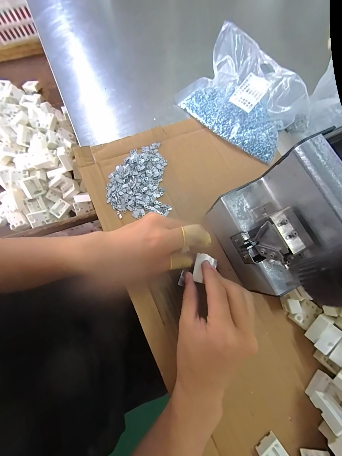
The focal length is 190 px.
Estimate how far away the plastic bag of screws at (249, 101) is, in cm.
30.9
